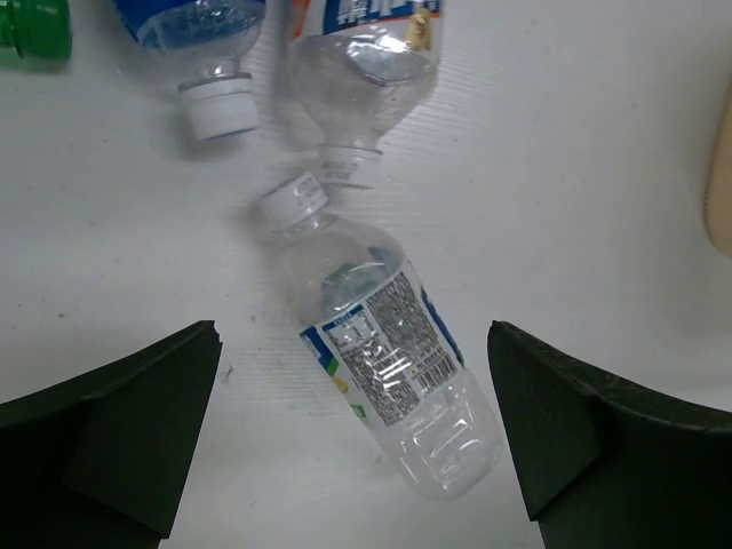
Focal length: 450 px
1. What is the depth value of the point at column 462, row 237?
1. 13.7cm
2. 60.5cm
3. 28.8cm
3. 28.8cm
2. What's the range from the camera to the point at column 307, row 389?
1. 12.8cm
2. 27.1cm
2. 27.1cm
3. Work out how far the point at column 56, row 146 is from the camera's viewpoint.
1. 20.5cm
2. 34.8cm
1. 20.5cm
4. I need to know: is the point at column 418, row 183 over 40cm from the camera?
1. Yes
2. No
2. No
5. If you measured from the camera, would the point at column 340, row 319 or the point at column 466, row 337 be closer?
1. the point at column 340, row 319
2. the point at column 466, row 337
1. the point at column 340, row 319
